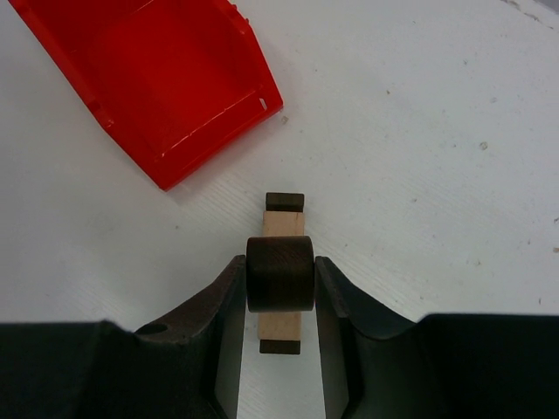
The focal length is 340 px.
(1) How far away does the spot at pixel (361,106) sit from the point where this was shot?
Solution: 0.292 m
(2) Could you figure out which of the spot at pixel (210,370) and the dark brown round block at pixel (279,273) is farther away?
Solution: the dark brown round block at pixel (279,273)
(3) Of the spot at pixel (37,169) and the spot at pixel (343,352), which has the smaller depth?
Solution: the spot at pixel (343,352)
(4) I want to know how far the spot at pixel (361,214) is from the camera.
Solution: 0.279 m
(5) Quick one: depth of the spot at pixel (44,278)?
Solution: 0.265 m
